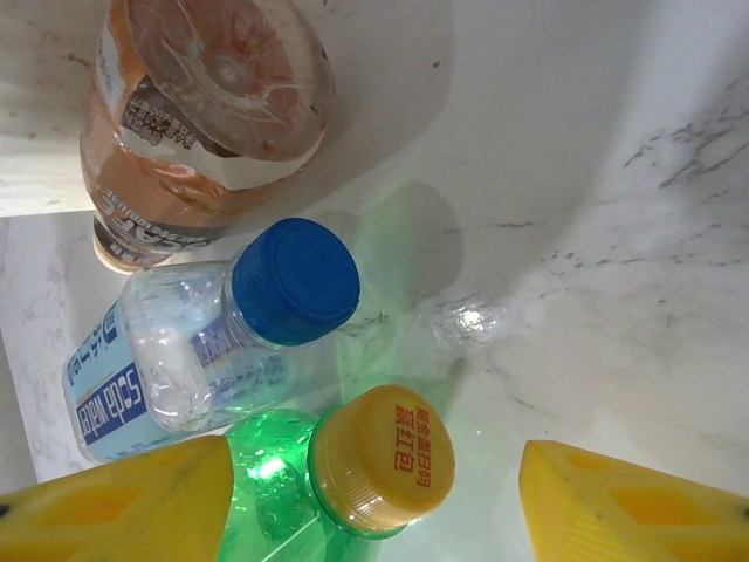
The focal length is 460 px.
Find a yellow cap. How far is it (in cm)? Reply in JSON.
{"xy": [383, 456], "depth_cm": 9.6}
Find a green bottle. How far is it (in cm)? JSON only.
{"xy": [325, 486], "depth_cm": 9.9}
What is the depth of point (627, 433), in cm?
10.1
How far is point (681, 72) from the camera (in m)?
0.086
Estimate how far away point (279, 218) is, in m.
0.174
